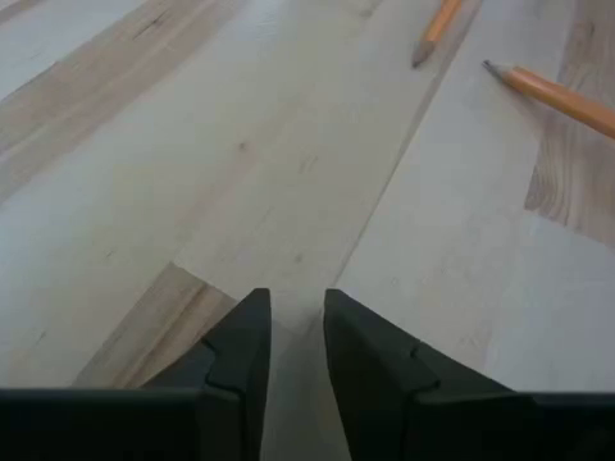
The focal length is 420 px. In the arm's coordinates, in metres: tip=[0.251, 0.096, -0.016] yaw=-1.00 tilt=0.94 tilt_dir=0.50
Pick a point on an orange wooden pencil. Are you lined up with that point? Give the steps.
Orange wooden pencil: pixel (591, 113)
Going straight down, the gripper lands at: (295, 307)
Gap right in the image ≈ 0.110 m
Gap up in the image ≈ 0.073 m
Image right, in the arm's axes = (cos(yaw), sin(yaw)) = (cos(-1.00), sin(-1.00)) = (0.540, -0.841)
Image up, in the arm's axes = (-sin(yaw), cos(yaw)) = (0.841, 0.540)
Move = gap right × image right + gap up × image up = 0.110 × (0.540, -0.841) + 0.073 × (0.841, 0.540) = (0.121, -0.053) m
Goal = tip + move = (0.251, 0.096) + (0.121, -0.053) = (0.372, 0.043) m
Distance to move = √(0.121² + (-0.053)²) = 0.132 m
Lined up (within 0.02 m)? 0.132 ≥ 0.02, so no
